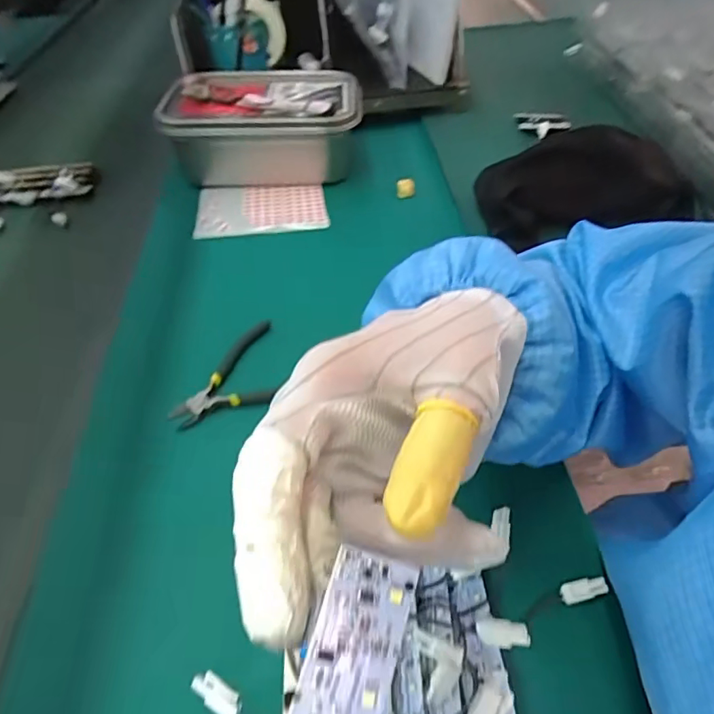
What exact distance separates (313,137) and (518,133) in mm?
298

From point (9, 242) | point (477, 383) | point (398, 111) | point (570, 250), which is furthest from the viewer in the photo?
point (398, 111)

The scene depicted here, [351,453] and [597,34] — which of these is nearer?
[351,453]

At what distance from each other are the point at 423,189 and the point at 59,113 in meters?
0.776

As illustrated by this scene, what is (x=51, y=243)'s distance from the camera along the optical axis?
0.611 m

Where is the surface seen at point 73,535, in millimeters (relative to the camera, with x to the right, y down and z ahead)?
(-268, 169, 505)

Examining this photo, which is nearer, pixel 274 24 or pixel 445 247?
pixel 445 247

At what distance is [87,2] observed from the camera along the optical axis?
1307 mm

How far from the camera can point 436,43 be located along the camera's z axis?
33.28 inches

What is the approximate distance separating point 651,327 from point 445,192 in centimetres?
44.6

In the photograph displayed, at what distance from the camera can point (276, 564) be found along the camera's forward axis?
0.426 feet

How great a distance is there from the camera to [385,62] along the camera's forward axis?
2.629ft

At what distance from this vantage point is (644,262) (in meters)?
0.325

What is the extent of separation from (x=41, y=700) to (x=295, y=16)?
0.943 metres

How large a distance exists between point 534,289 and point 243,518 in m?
0.160

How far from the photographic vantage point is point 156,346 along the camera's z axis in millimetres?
586

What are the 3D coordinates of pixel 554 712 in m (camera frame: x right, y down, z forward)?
(0.104, 0.186, 0.270)

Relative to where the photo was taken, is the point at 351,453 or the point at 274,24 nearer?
the point at 351,453

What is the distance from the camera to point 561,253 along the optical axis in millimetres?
362

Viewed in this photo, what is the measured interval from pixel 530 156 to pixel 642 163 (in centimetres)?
11.0

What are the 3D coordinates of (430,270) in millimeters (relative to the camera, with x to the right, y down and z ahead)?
(37, -43, 258)

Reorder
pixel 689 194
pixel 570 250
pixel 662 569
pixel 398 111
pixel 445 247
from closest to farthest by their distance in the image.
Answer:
1. pixel 662 569
2. pixel 445 247
3. pixel 570 250
4. pixel 689 194
5. pixel 398 111

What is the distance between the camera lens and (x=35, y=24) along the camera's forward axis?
113.8cm
